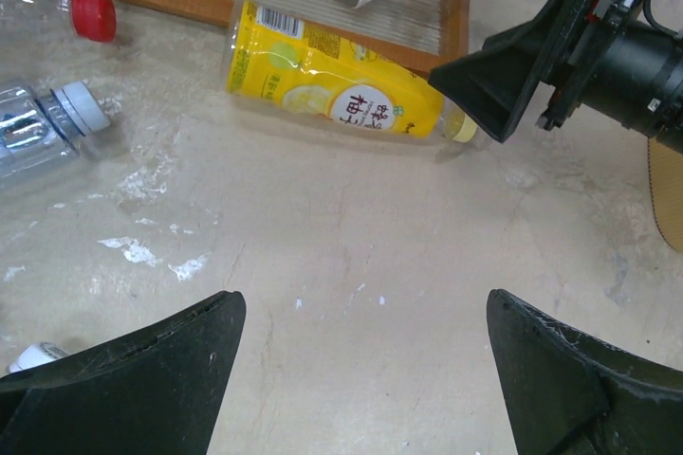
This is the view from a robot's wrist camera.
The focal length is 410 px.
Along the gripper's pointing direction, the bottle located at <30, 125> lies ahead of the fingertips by 14.0 cm.
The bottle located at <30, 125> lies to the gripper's left.
